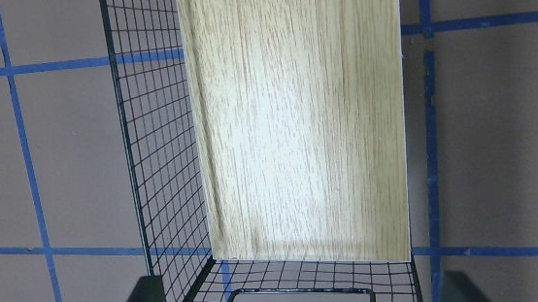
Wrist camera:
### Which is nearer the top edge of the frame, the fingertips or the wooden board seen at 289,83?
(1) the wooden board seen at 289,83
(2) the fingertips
1

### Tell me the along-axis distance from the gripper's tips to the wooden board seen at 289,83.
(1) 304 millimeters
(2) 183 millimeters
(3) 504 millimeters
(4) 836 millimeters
2

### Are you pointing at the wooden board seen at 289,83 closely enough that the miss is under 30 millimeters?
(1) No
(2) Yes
1

